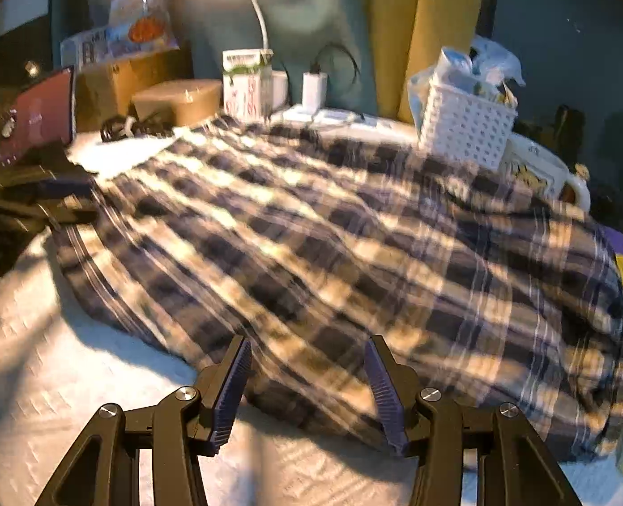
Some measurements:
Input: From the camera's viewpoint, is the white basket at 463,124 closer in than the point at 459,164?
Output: No
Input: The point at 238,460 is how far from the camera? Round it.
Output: 10 centimeters
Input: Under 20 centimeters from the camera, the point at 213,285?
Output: Yes
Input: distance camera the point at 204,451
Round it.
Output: 6 centimeters
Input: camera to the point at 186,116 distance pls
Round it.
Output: 37 centimeters
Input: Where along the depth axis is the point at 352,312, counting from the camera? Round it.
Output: 15 centimeters
